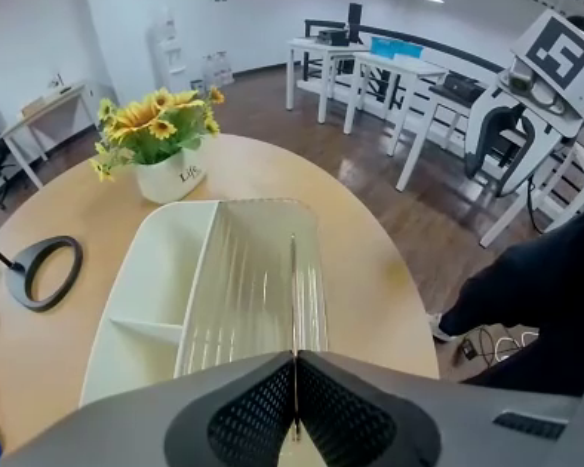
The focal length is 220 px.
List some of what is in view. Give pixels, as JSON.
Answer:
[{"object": "ribbed translucent lid", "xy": [257, 289]}]

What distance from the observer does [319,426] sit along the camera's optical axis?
0.079 metres

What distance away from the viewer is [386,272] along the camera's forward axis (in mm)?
319

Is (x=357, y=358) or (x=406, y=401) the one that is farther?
(x=357, y=358)

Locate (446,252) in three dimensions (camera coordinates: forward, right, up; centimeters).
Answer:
(119.6, 94.4, -11.8)

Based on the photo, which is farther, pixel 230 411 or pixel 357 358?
pixel 357 358

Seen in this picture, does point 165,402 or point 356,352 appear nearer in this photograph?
point 165,402

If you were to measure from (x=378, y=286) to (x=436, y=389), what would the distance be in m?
0.256

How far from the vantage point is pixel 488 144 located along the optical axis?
0.619 feet

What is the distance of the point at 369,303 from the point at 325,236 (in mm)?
131

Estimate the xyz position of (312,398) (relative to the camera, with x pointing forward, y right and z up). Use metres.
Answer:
(0.086, 0.008, -0.073)

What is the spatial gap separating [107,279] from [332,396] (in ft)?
1.256

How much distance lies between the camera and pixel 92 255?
328mm

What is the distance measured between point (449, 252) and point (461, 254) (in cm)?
9.0

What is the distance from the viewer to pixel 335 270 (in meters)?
0.323

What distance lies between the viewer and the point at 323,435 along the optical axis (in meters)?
0.076

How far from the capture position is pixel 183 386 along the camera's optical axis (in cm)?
6.6

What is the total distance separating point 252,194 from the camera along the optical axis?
1.338 feet
